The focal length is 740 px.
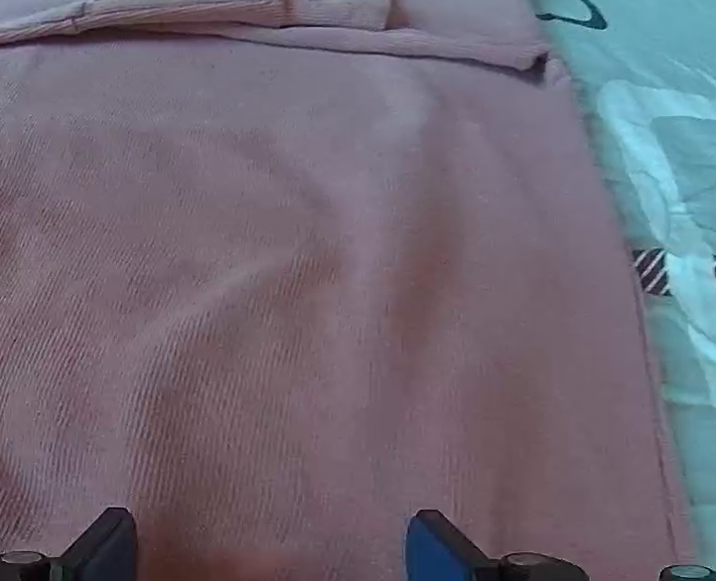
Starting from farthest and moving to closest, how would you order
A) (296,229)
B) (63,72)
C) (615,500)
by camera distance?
(63,72), (296,229), (615,500)

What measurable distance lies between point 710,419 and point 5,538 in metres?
0.205

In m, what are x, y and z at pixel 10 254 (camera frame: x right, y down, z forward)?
(-0.110, -0.013, 0.219)

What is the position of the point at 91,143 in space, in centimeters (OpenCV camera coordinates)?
(-9.9, -5.7, 26.3)

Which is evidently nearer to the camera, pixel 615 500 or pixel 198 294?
pixel 615 500

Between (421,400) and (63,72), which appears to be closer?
(421,400)

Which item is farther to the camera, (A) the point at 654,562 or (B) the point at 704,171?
(B) the point at 704,171

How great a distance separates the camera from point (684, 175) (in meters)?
0.309

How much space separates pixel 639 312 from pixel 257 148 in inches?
5.82

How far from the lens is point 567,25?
0.403m

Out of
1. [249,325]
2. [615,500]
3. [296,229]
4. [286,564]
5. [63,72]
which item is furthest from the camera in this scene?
[63,72]

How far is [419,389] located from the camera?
0.200 metres

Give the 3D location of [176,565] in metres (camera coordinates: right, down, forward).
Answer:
(-0.040, 0.062, 0.155)

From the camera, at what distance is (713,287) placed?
0.259 m

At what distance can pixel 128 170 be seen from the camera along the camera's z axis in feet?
0.835

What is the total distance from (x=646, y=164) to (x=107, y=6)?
0.838 ft

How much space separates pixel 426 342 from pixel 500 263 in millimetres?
45

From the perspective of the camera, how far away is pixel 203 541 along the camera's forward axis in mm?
160

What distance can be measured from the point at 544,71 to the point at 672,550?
9.67 inches

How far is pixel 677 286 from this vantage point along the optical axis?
25.6 cm

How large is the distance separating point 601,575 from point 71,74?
0.281m

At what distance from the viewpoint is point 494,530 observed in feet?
0.567

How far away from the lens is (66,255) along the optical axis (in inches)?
8.72
